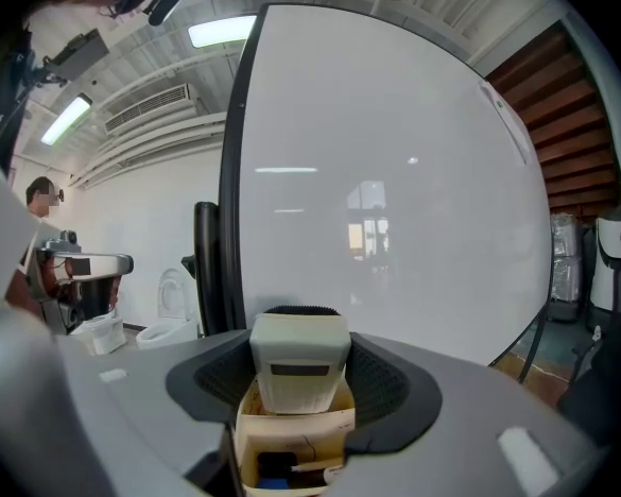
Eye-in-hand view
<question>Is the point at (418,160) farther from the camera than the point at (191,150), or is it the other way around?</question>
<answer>The point at (191,150).</answer>
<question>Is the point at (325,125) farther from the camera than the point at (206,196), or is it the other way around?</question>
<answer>The point at (206,196).</answer>
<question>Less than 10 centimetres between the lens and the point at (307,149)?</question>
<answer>Nope.</answer>
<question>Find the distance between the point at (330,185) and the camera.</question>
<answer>~14.7 centimetres.</answer>
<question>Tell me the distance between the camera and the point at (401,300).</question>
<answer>~15.4 centimetres.</answer>
